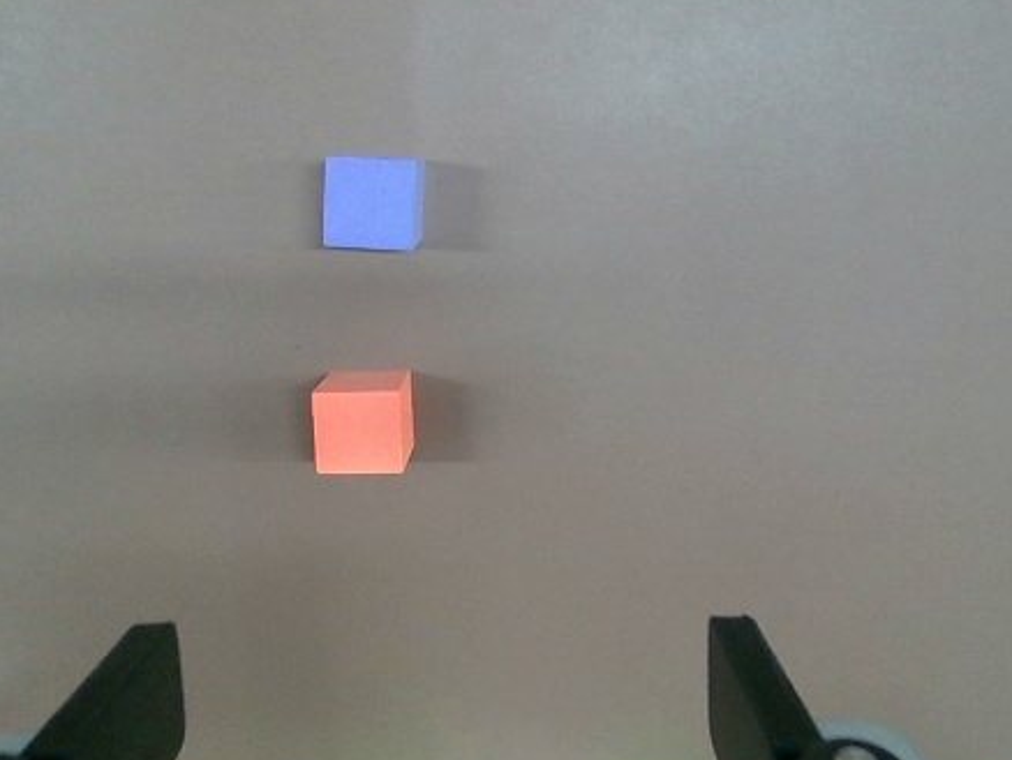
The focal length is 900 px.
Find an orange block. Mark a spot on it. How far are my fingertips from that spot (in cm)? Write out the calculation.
Where the fingertips would meet: pixel (446, 634), depth ≈ 16.4 cm
Orange block: pixel (363, 407), depth ≈ 62.3 cm
Forward = object depth - fingertip depth = 62.3 - 16.4 = 45.9 cm
Right of the fingertips ≈ -8.7 cm
Down from the fingertips ≈ 0.9 cm
Straight-line distance = √(forward² + right² + down²) = √(45.9² + (-8.7)² + 0.9²) = 46.7 cm
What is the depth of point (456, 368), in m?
0.68
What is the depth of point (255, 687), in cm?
73.6
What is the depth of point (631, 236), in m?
0.65
